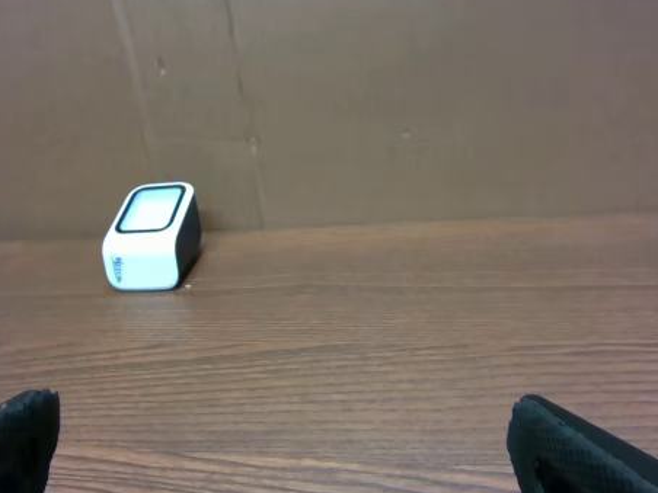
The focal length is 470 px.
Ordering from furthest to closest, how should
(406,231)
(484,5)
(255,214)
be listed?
1. (255,214)
2. (406,231)
3. (484,5)

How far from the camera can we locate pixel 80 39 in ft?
1.856

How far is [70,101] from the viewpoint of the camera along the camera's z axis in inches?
23.72

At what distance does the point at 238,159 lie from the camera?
61.5 cm

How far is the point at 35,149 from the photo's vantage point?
0.638 m

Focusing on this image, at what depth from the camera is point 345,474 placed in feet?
0.967

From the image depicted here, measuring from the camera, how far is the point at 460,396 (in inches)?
13.68

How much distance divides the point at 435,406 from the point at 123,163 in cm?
51.9

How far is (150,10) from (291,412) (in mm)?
487

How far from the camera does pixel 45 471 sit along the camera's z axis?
8.7 cm

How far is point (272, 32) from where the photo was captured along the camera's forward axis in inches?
21.37

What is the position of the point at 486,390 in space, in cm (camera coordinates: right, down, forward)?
(11.2, 10.4, 35.0)

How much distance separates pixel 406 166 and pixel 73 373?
433 millimetres

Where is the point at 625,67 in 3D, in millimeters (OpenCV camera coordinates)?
(312, -190, 526)

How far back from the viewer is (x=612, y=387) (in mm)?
345

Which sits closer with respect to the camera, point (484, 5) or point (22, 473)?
point (22, 473)

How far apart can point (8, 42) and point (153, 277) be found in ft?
1.250

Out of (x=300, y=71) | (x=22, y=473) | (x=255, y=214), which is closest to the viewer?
(x=22, y=473)

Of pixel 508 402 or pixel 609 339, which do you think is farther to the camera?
pixel 609 339

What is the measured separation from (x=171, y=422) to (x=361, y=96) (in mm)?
411

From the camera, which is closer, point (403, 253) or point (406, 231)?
point (403, 253)

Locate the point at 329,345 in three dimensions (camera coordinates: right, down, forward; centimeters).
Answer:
(0.0, 8.5, 40.9)

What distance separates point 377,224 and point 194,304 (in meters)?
0.265
